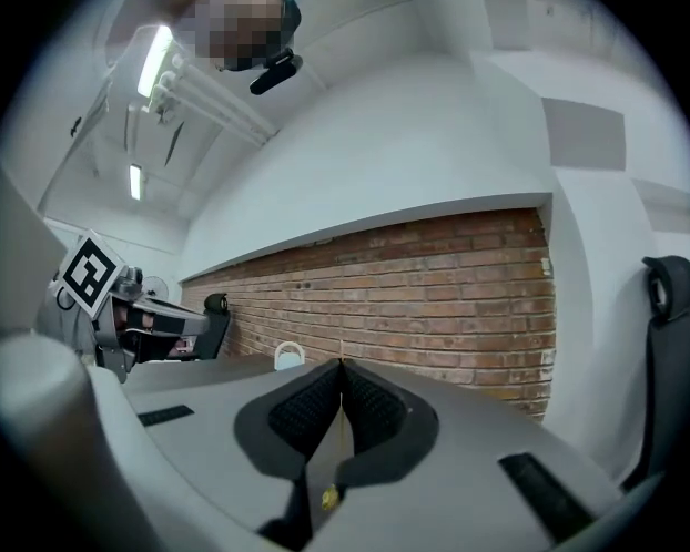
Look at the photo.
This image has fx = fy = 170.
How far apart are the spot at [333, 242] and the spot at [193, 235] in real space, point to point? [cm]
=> 311.4 centimeters
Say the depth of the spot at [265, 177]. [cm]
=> 115.6 centimeters
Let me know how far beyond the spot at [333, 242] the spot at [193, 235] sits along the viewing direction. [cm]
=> 152.8 centimeters
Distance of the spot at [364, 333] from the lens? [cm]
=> 66.9 centimeters
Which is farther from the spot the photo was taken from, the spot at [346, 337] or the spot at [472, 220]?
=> the spot at [346, 337]
